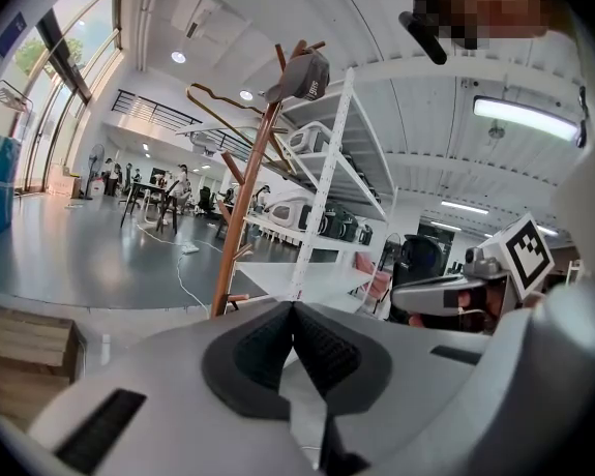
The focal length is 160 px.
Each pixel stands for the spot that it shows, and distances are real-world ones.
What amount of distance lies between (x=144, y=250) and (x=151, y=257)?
0.638 feet

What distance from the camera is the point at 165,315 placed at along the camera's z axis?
2.630 feet

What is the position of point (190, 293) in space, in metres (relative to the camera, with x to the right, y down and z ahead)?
(-0.864, 0.470, 1.087)

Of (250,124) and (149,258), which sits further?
(149,258)

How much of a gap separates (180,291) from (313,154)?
1392 mm

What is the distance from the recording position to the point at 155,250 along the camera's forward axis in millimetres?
1480

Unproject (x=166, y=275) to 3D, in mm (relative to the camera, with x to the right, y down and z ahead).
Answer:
(-1205, 372, 1154)

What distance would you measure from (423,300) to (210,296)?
1408mm

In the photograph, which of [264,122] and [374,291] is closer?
[264,122]

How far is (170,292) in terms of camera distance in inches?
38.69

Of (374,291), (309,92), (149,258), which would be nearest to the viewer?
(309,92)

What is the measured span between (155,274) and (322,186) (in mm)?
1565

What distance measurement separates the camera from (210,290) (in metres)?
1.254

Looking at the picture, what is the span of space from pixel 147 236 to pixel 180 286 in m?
1.413

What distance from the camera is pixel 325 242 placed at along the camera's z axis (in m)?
0.774

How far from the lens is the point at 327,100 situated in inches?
29.44

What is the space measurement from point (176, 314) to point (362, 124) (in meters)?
1.863

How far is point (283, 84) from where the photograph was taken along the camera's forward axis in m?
0.275

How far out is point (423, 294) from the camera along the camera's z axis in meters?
0.129

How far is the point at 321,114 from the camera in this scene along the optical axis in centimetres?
89.5

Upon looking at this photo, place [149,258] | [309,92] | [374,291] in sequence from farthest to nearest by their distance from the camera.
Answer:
[374,291], [149,258], [309,92]

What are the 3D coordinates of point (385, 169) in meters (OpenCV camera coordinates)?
(0.936, -0.710, 1.437)
